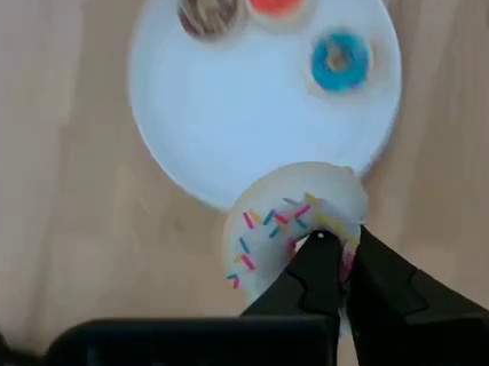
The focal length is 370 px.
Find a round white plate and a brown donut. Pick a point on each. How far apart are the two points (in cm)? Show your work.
Round white plate: pixel (234, 120), depth ≈ 28.5 cm
Brown donut: pixel (211, 0), depth ≈ 26.2 cm
Gap in the image plane ≈ 8.3 cm
Depth gap = 28.5 − 26.2 = 2.3 cm
Distance = √(gap in the image plane² + depth gap²) = √(8.3² + 2.3²) = 8.6 cm
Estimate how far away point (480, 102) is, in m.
0.274
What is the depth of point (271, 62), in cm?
27.6
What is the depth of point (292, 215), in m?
0.098
